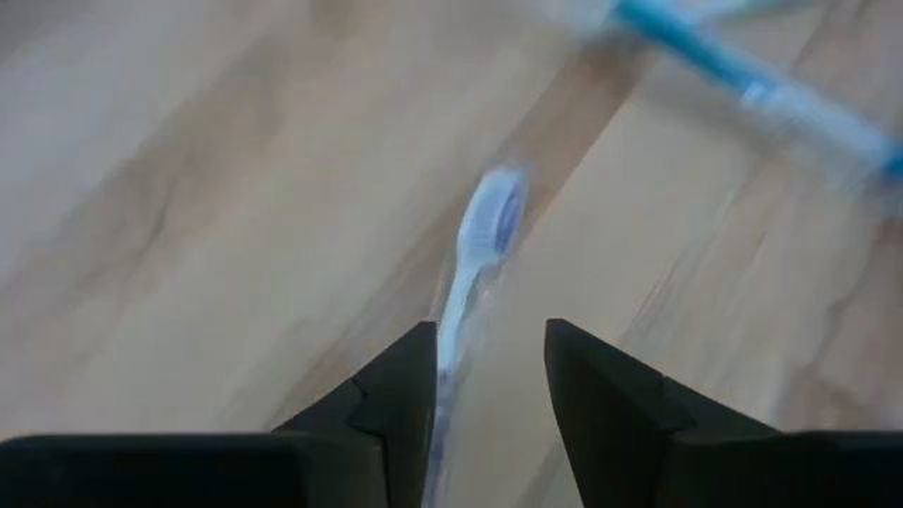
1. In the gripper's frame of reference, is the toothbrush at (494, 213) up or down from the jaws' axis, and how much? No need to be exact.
2cm up in the tool frame.
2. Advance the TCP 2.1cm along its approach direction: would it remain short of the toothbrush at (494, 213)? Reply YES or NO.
YES.
